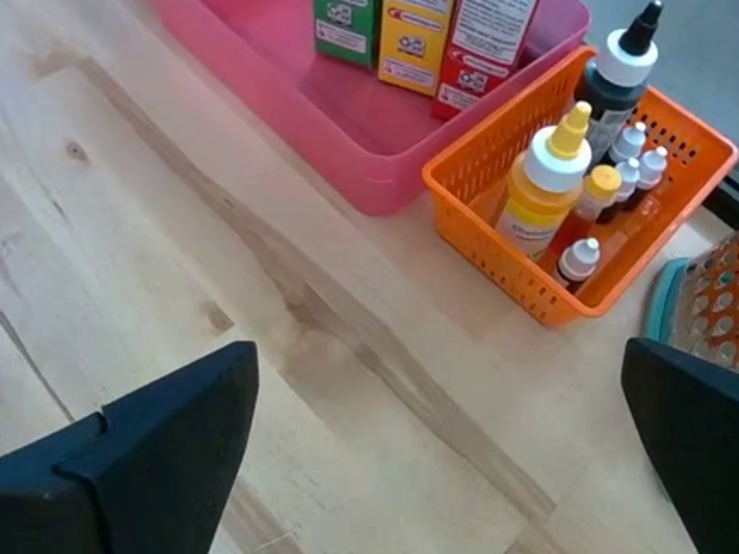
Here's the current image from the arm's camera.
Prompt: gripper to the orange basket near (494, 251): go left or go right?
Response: Pretty sure it's right.

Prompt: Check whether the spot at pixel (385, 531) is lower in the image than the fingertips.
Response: Yes.

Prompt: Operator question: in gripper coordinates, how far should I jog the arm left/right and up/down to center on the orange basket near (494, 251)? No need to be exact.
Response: Move 4 centimeters to the right and 3 centimeters down.

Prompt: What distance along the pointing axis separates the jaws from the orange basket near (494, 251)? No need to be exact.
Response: 18 centimeters.

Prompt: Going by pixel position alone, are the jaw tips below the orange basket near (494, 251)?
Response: Yes.

